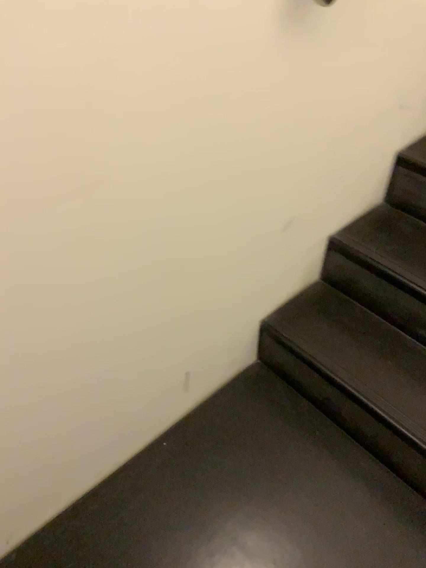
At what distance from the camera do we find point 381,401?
1180 millimetres

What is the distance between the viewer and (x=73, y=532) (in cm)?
113

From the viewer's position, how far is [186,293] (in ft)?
3.45

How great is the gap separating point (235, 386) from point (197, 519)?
0.39m

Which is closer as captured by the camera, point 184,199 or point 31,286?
point 31,286

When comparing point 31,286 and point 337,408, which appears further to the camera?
point 337,408

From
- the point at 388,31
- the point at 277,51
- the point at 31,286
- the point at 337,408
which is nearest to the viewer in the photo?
the point at 31,286

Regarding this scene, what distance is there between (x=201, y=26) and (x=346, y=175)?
698mm

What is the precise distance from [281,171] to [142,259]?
390 millimetres

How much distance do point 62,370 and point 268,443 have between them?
65cm

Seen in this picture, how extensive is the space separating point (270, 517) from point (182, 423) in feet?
1.10

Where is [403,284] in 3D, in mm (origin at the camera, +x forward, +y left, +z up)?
(1271, -511, -16)

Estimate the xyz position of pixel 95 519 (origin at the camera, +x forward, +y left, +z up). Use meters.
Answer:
(1.15, 0.28, -0.58)

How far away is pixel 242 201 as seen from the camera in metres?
1.02

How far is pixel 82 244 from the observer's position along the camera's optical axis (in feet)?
2.53

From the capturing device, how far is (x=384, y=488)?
1202mm

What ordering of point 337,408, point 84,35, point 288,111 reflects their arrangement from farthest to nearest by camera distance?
1. point 337,408
2. point 288,111
3. point 84,35

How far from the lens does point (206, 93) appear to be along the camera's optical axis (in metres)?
0.78

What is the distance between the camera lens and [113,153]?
72cm

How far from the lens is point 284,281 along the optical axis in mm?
1365

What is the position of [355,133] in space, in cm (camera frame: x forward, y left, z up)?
(120, -36, 36)

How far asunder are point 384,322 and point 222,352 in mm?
470

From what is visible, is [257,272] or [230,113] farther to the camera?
[257,272]
